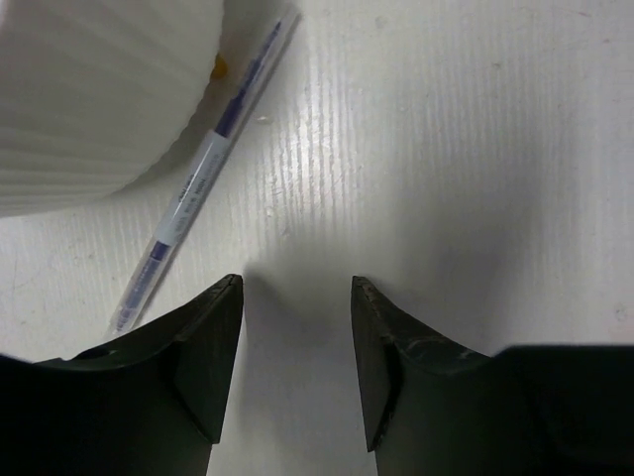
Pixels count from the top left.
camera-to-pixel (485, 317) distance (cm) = 14.5
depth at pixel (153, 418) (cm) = 6.8
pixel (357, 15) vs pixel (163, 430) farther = pixel (357, 15)
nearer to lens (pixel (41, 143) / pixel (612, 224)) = pixel (41, 143)
